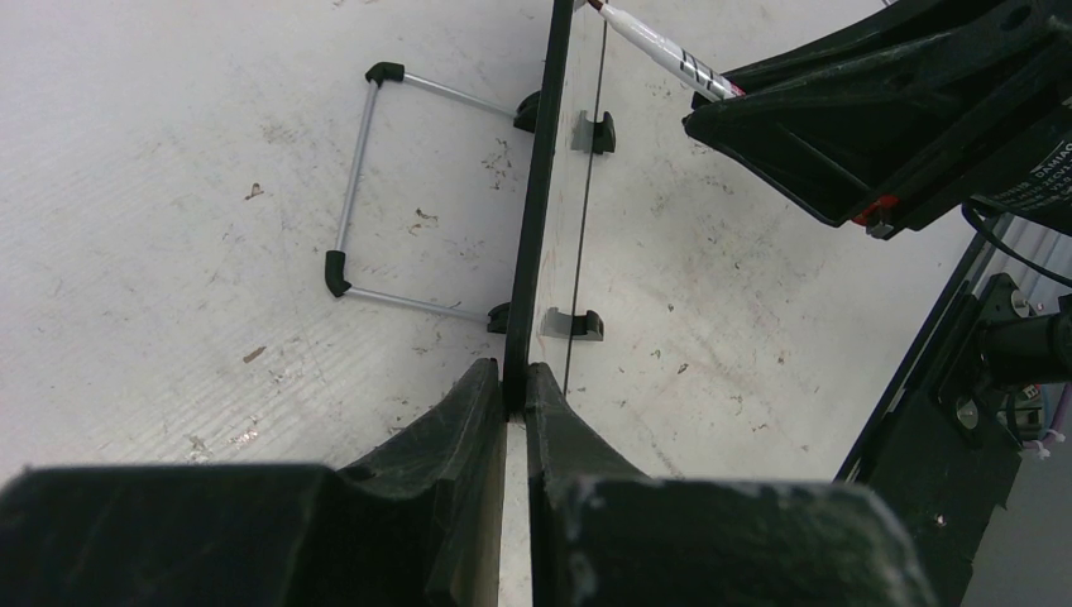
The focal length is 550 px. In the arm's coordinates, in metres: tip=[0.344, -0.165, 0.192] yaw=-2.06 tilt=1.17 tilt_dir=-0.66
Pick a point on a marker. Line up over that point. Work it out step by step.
Marker: pixel (656, 44)
Spot straight below the gripper: (402, 412)
Gap right in the image ≈ 0.064 m
Gap up in the image ≈ 0.141 m
Image right, in the arm's axes = (cos(yaw), sin(yaw)) = (cos(-2.06), sin(-2.06)) = (-0.470, -0.883)
Image up, in the arm's axes = (-sin(yaw), cos(yaw)) = (0.883, -0.470)
Move = gap right × image right + gap up × image up = 0.064 × (-0.470, -0.883) + 0.141 × (0.883, -0.470) = (0.094, -0.123) m
Target = tip + move = (0.344, -0.165) + (0.094, -0.123) = (0.438, -0.288) m
Length of the move = √(0.094² + (-0.123)²) = 0.155 m
Lined up before moving (within 0.02 m)? 0.155 ≥ 0.02, so no
